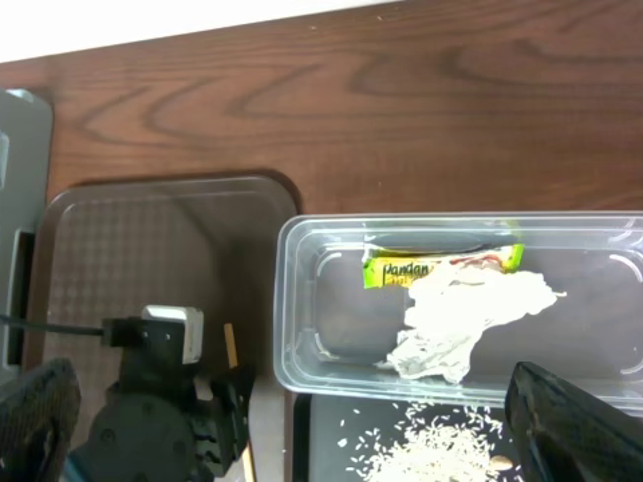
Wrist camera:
which is nearer, the spot at pixel <330, 300> or the spot at pixel <564, 442>
Reply in plain English.
The closer one is the spot at pixel <564, 442>.
Need depth of the spot at pixel <544, 194> from the camera. Use inches. Reply in plain English.
The depth is 16.4 inches.
The spot at pixel <339, 304> is less than 20 inches from camera, true? Yes or no?
yes
depth from camera for the spot at pixel <267, 253>
Use inches. Reply in plain English.
17.2 inches or so.
What depth would a depth sensor at the camera report for the spot at pixel <166, 180> in inches? Reply in plain English.
It's about 18.6 inches away.
Depth estimate for the spot at pixel <339, 67>, please. Use inches. Reply in plain English.
The depth is 18.4 inches.
How far from the spot at pixel <339, 67> is the spot at pixel <166, 180> in inches? Reply in plain English.
Around 8.9 inches, point to point.
